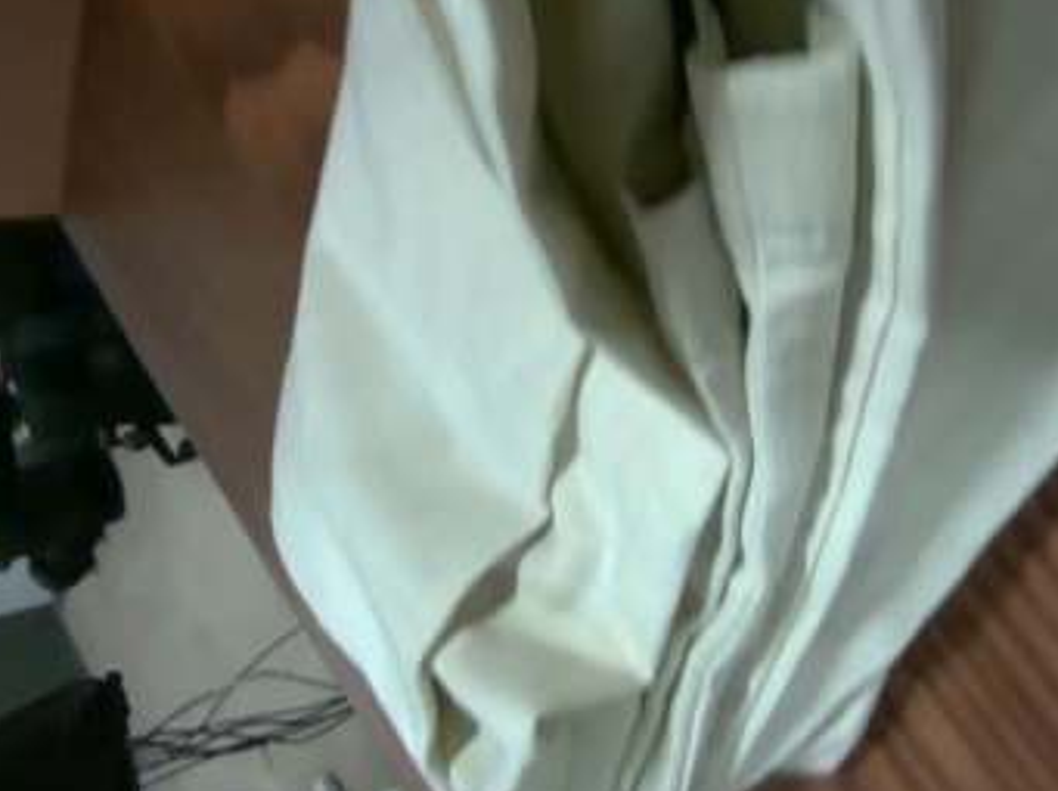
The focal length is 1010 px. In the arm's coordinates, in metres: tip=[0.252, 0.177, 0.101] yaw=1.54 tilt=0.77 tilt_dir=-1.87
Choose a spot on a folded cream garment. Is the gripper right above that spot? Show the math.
Folded cream garment: pixel (653, 283)
Spot straight below the gripper: (1017, 480)
Error right in the image ~ -0.029 m
Error up in the image ~ 0.034 m
Image right, in the arm's axes = (cos(yaw), sin(yaw)) = (cos(1.54), sin(1.54)) = (0.031, 1.000)
Image up, in the arm's axes = (-sin(yaw), cos(yaw)) = (-1.000, 0.031)
Move = error right * image right + error up * image up = -0.029 * (0.031, 1.000) + 0.034 * (-1.000, 0.031) = (-0.035, -0.028) m
New position = tip + move = (0.252, 0.177) + (-0.035, -0.028) = (0.217, 0.149) m
Length of the move = sqrt((-0.035)**2 + (-0.028)**2) = 0.045 m
Lined up (within 0.02 m)? 0.045 >= 0.02, so no
